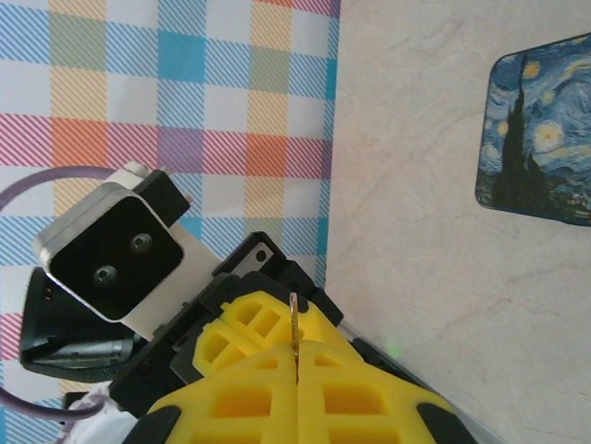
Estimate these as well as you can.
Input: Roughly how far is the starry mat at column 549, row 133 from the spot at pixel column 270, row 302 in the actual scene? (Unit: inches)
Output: About 10.1 inches
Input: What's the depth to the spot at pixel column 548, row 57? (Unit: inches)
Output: About 11.0 inches
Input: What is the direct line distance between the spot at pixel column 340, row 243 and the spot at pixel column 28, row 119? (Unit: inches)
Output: About 23.5 inches
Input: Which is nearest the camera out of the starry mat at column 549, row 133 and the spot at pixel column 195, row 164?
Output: The starry mat at column 549, row 133
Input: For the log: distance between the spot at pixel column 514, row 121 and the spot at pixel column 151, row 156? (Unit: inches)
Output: About 24.0 inches
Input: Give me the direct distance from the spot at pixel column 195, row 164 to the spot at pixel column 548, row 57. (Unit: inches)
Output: About 23.8 inches
